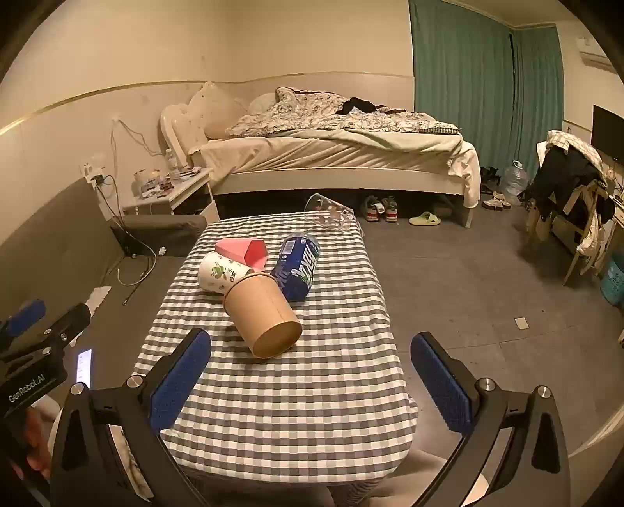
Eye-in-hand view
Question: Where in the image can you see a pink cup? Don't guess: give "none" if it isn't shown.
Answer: 246,252

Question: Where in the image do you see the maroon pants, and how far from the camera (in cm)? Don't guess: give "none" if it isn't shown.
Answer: none

